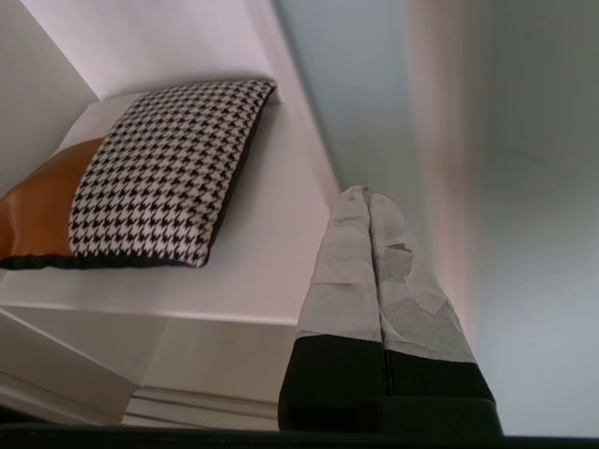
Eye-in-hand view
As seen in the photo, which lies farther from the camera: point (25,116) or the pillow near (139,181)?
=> point (25,116)
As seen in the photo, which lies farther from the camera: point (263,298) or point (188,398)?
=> point (188,398)
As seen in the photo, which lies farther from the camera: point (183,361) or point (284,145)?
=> point (183,361)
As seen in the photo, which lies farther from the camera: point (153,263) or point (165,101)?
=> point (165,101)
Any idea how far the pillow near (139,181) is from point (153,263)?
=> 11.9 cm
